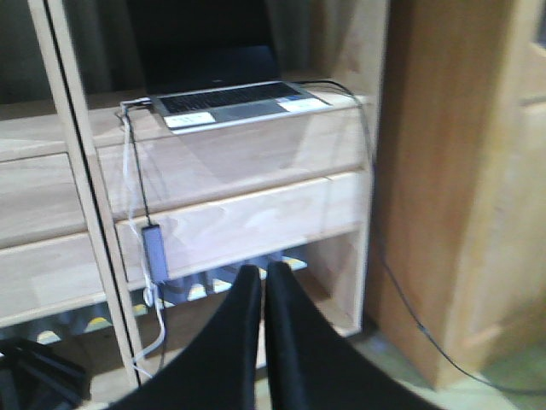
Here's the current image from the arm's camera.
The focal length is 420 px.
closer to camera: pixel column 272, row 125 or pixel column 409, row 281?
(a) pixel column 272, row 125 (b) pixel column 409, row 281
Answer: a
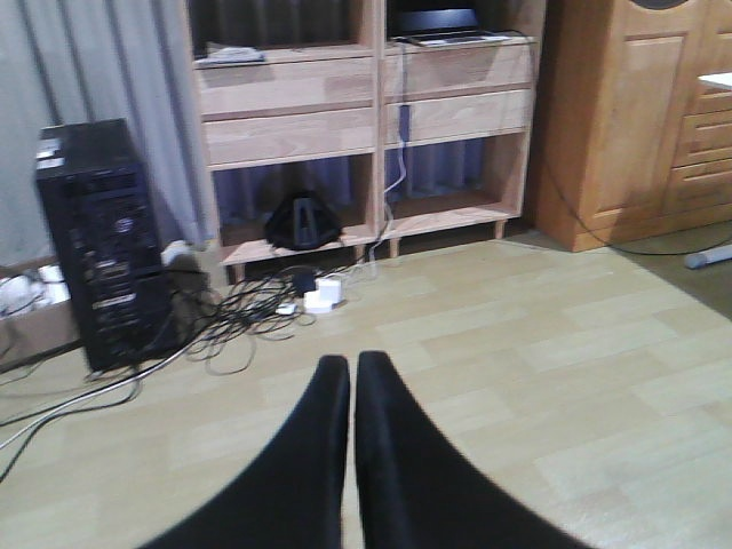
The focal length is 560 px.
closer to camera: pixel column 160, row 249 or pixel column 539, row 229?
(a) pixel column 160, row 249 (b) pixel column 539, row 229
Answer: a
